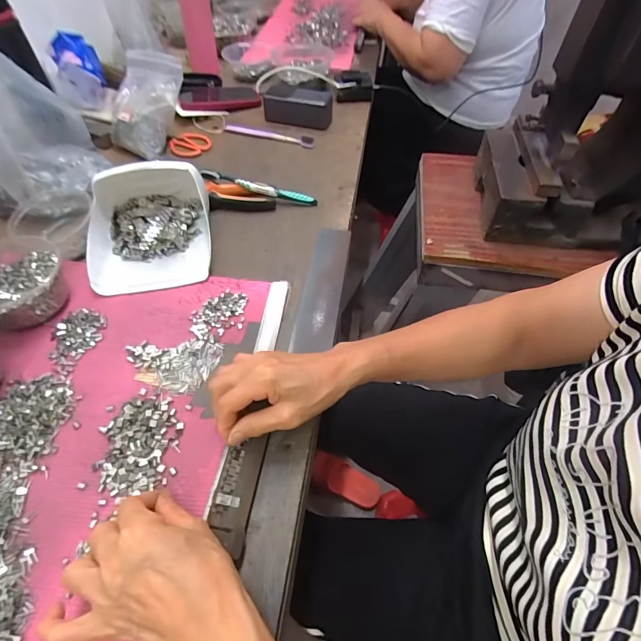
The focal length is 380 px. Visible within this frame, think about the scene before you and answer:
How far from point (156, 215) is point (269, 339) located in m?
0.253

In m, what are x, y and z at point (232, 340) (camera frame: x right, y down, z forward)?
(-0.100, 0.022, 0.438)

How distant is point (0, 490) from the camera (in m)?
0.336

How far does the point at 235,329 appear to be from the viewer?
1.459 feet

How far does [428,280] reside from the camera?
0.632 metres

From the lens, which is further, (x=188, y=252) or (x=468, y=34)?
(x=468, y=34)

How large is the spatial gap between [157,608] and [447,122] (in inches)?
44.34

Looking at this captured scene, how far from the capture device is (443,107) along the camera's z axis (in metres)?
0.966

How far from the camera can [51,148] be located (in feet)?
1.904

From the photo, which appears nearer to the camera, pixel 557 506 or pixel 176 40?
pixel 557 506

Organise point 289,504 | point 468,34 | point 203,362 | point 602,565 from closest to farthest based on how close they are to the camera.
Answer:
point 602,565, point 289,504, point 203,362, point 468,34

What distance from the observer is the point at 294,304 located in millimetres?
482

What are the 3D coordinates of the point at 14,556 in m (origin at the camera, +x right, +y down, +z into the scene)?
(-0.246, 0.190, 0.308)

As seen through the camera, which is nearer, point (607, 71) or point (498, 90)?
point (607, 71)

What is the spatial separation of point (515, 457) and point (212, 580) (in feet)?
0.883

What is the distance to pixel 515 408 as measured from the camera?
0.539 metres

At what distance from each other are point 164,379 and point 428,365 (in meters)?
0.274

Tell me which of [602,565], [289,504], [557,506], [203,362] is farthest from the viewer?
[203,362]

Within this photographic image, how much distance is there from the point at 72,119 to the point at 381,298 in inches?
31.77

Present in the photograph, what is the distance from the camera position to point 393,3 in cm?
109.4

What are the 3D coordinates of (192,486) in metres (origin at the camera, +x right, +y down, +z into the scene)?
(-0.115, 0.149, 0.343)

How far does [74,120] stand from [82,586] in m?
0.653

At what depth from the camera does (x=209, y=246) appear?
20.98 inches
